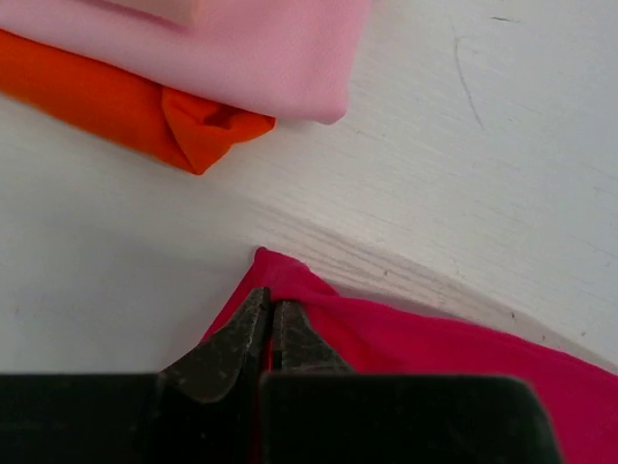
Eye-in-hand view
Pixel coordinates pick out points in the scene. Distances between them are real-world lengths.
### Length of the straight line joining the spot at pixel x=364, y=51 and the spot at pixel x=498, y=325?
13.2cm

### Okay, the spot at pixel x=498, y=325 versus the spot at pixel x=122, y=237: which one's closer to the camera?
The spot at pixel x=122, y=237

### Tell me how far into the scene the spot at pixel x=578, y=96 sits, measured from the camera.
20.9cm

